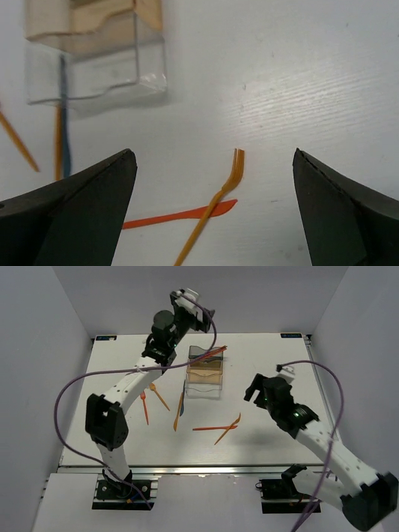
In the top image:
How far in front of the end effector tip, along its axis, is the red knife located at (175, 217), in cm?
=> About 5.1 cm along the axis.
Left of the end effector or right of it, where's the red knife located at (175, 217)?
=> Left!
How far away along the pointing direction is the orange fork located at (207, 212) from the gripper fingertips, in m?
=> Looks like 0.050 m.
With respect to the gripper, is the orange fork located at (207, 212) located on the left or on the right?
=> I'm going with left.
